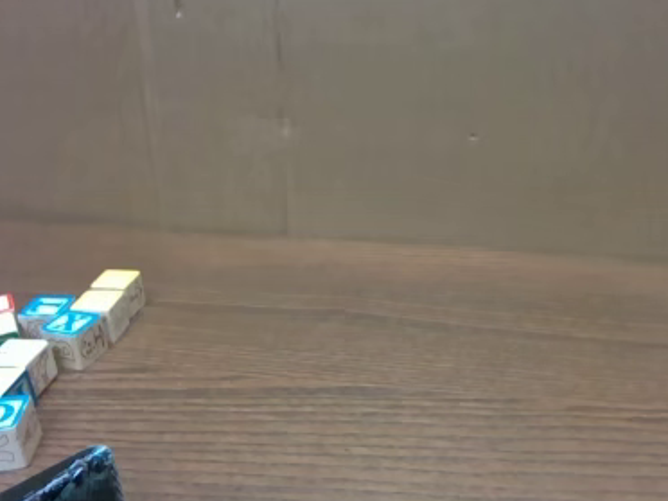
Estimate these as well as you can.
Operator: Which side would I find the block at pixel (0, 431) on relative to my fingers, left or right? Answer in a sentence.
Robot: In the photo, the block at pixel (0, 431) is found to the left of the gripper.
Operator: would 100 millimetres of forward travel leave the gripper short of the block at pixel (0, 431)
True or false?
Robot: true
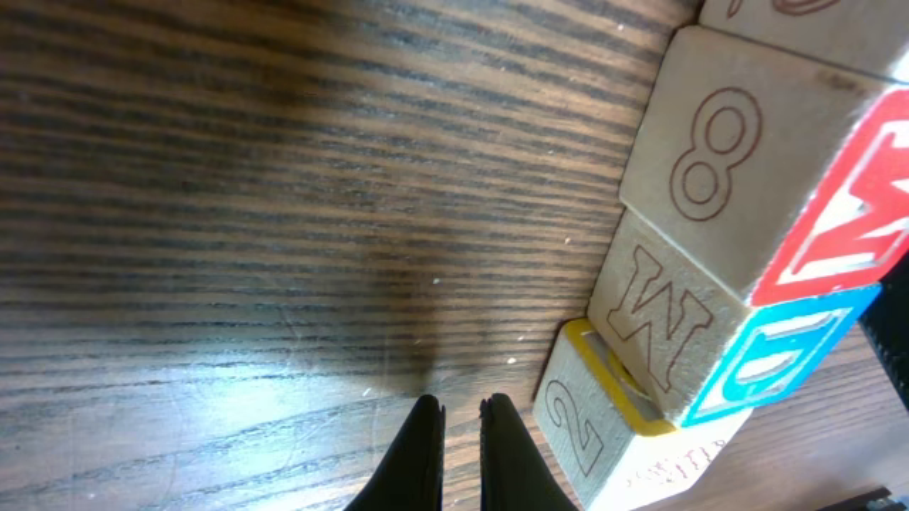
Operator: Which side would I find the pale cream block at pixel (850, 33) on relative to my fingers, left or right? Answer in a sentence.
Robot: In the photo, the pale cream block at pixel (850, 33) is found to the right of the gripper.
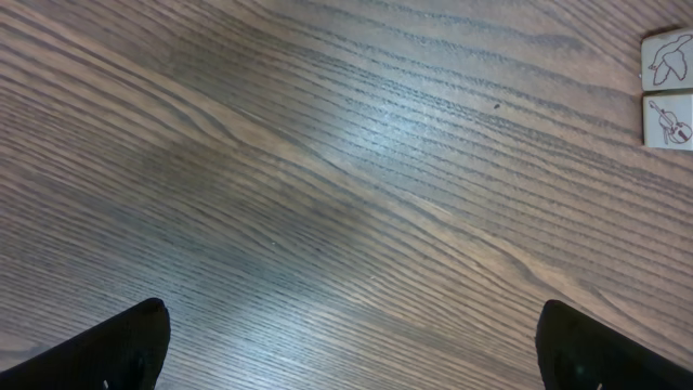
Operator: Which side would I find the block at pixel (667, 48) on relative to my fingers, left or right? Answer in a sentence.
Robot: In the photo, the block at pixel (667, 48) is found to the right of the gripper.
